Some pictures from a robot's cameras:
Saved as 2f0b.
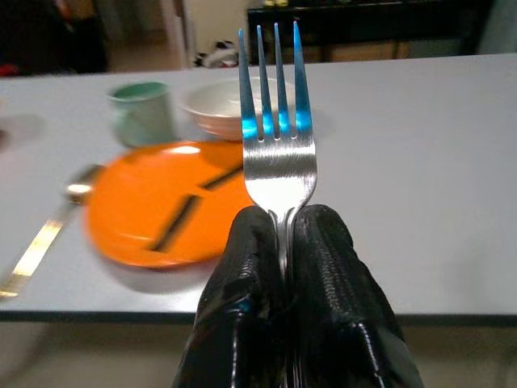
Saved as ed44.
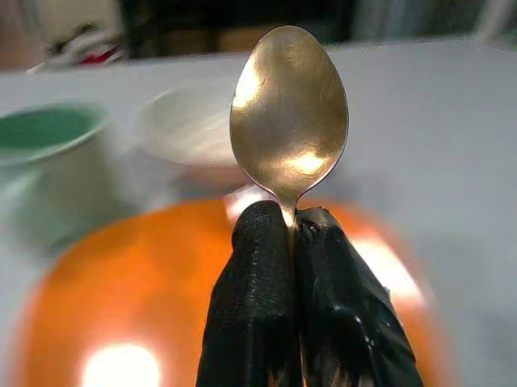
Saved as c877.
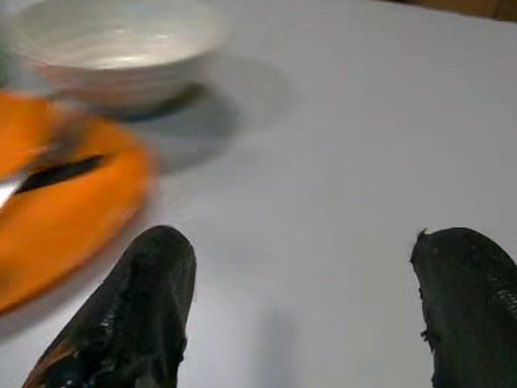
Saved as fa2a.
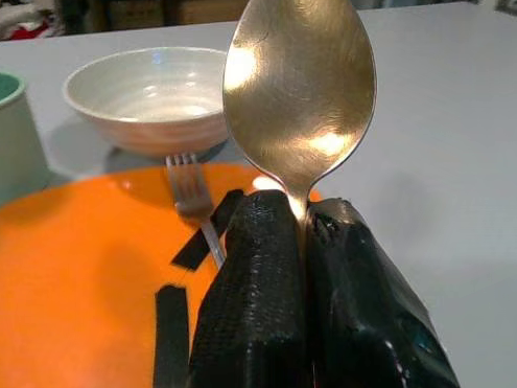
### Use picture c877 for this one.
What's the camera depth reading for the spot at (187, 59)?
~329mm

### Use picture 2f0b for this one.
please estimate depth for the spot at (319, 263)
~69mm

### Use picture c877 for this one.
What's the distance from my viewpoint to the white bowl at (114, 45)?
~414mm

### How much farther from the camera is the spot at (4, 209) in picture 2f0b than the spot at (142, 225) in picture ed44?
118mm

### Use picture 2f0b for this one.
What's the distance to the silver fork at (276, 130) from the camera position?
~120mm

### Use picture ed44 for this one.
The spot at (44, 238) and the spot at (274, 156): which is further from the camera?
the spot at (44, 238)

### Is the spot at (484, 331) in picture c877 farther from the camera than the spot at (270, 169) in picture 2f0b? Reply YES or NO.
NO

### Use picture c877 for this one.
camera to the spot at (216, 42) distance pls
~350mm

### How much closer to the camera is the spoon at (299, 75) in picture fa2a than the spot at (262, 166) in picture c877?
216mm

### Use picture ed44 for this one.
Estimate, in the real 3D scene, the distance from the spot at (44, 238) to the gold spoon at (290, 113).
~196mm

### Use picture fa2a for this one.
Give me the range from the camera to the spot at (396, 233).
~276mm

